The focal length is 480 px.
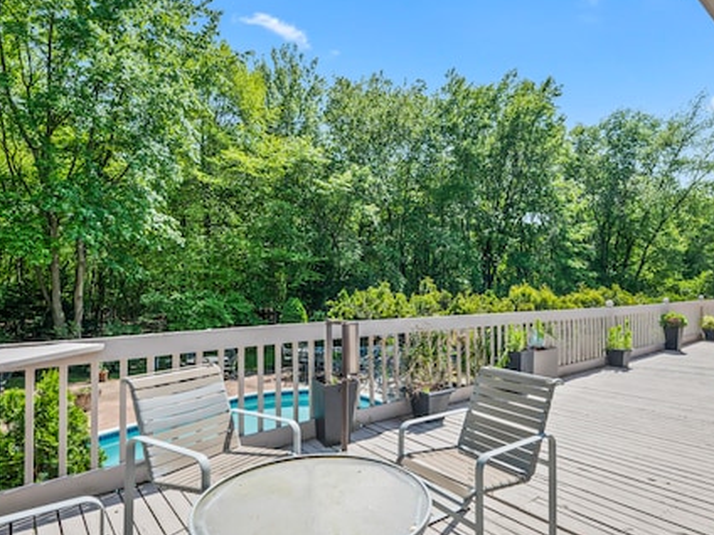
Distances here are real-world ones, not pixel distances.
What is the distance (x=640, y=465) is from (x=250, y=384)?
8464mm

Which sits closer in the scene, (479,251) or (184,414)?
(184,414)

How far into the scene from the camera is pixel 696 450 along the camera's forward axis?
3.70m

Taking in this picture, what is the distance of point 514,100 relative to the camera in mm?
18326

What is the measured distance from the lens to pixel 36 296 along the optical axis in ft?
52.2

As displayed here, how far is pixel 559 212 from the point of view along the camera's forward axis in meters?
18.7

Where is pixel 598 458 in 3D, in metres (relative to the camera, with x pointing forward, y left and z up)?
(3.65, -1.98, -1.56)

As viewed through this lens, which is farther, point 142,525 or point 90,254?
point 90,254

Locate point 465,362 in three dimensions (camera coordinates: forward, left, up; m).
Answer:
(5.49, -1.30, -1.13)

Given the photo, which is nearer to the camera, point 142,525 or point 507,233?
point 142,525

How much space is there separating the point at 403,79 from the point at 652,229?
12.9 m

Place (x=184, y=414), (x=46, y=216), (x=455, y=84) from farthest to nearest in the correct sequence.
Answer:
(x=455, y=84)
(x=46, y=216)
(x=184, y=414)

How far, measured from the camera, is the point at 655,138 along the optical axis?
19727 millimetres

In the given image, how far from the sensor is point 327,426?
4047 millimetres

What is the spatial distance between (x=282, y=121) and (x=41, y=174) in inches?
315

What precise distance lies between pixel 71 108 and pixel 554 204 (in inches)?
634

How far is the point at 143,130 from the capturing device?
12367 millimetres

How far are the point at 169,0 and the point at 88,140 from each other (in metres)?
4.76

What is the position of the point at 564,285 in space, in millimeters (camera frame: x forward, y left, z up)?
(19200, -8821, -743)

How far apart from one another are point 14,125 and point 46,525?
1224 cm

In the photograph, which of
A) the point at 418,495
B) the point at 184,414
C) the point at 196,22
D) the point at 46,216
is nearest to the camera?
the point at 418,495

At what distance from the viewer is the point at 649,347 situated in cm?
853

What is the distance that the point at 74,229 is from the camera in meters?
11.6
